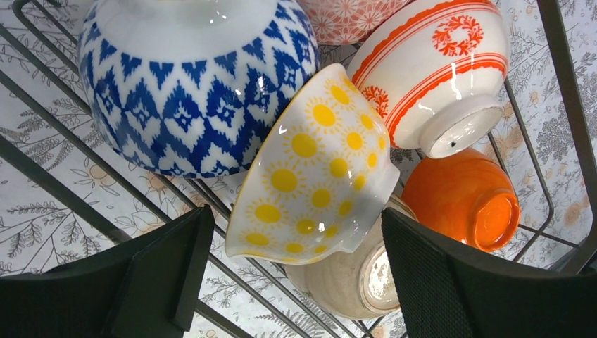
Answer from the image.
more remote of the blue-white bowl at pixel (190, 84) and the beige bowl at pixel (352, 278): The beige bowl
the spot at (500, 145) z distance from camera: 36 cm
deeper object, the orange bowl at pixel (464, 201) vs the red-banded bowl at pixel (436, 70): The orange bowl
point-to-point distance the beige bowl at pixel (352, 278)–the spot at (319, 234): 8 cm
